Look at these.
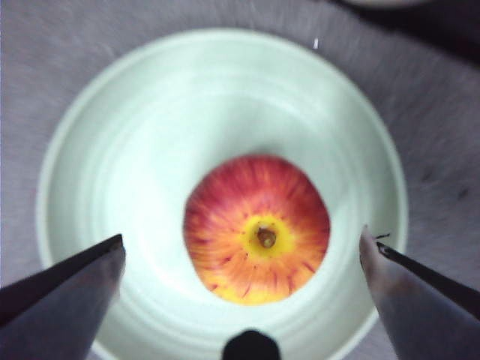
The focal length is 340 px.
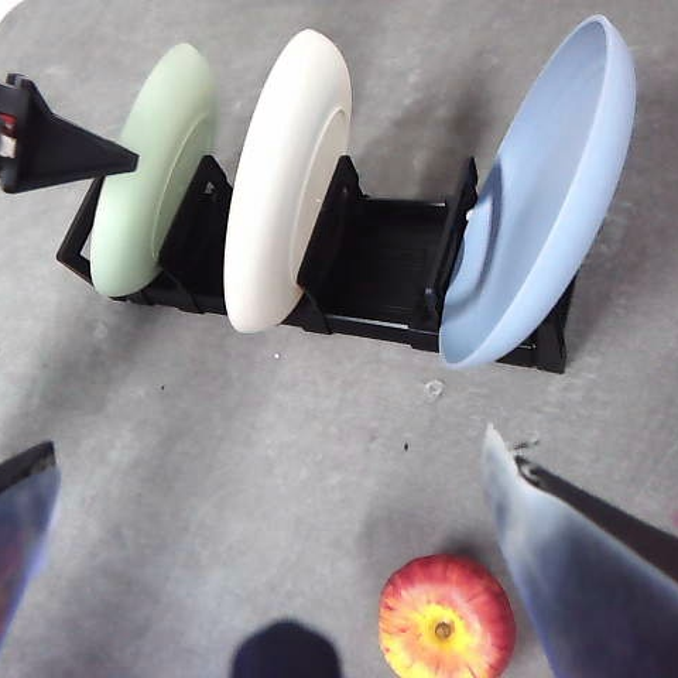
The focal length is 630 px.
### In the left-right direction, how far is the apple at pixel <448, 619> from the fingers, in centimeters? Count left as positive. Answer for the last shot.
-8.7

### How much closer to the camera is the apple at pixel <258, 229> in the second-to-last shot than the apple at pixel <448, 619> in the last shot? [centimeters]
17.8

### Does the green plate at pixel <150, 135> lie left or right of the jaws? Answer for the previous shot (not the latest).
left

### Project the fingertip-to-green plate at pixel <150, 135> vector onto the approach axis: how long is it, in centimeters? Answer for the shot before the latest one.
9.0

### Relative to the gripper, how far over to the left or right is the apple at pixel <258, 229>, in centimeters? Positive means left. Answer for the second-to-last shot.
-0.5

